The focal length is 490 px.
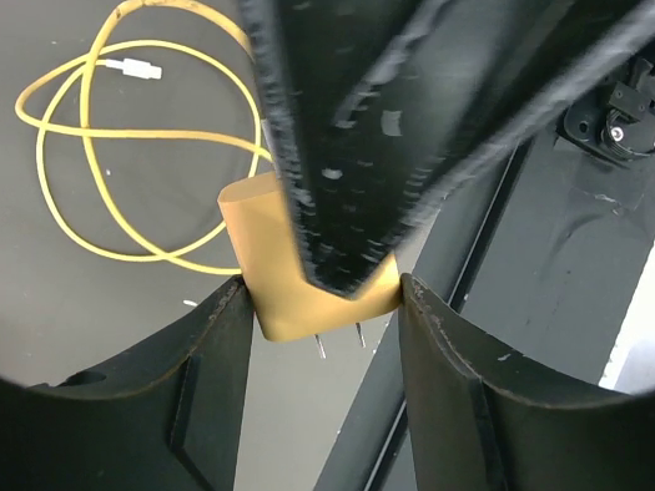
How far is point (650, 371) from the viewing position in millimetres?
350

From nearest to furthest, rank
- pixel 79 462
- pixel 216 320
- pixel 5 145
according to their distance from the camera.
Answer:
pixel 79 462, pixel 216 320, pixel 5 145

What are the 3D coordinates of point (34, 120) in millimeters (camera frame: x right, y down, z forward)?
(-167, -71, 270)

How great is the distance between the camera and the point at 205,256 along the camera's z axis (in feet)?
0.956

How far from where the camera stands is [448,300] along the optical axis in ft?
1.081

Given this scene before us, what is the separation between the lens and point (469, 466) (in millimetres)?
70

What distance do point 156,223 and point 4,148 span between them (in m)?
0.093

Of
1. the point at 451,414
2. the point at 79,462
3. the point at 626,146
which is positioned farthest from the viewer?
the point at 626,146

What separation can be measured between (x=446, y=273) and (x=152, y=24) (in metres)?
0.241

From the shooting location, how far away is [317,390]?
1.010ft

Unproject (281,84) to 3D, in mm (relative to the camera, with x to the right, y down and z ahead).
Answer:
(-7, -23, 68)

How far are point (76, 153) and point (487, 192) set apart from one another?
0.260m

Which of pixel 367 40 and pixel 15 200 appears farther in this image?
pixel 15 200

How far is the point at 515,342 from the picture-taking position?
1.076ft

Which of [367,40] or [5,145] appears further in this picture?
[5,145]

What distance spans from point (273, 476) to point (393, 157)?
280 mm

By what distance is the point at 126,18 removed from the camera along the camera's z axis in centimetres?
27.8

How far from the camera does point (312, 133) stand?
0.073 m

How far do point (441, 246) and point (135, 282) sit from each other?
193 millimetres

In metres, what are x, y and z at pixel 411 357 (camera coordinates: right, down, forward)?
(0.020, 0.027, 0.120)

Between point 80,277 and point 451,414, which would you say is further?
point 80,277

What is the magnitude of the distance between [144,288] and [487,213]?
8.93 inches

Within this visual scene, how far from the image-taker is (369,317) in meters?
0.132
